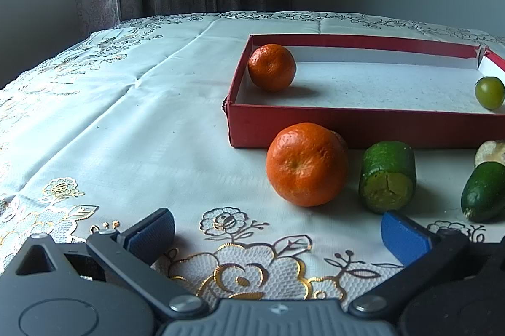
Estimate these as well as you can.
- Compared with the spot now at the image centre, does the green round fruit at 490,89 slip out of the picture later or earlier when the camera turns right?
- later
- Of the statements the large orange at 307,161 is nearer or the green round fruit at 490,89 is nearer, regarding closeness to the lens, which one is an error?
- the green round fruit is nearer
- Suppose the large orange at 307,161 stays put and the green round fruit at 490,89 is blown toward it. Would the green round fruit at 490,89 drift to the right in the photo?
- no
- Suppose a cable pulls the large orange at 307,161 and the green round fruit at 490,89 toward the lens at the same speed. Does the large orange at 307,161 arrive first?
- yes
